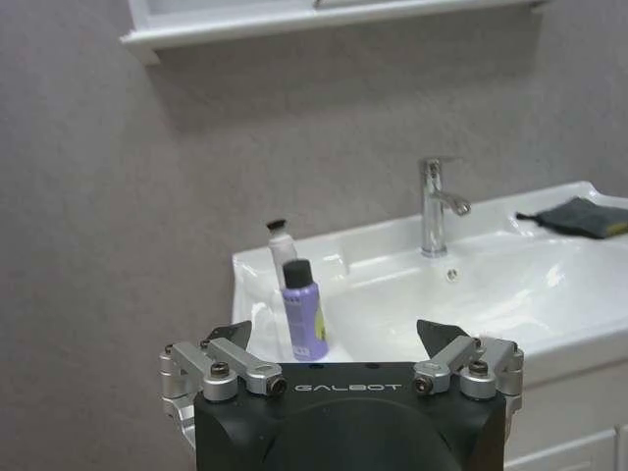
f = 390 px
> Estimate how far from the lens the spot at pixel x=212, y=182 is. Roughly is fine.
about 0.73 meters
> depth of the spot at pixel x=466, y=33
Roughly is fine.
about 0.77 meters
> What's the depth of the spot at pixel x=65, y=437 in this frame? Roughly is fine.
about 0.79 meters
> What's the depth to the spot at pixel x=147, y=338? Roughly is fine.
about 0.78 meters
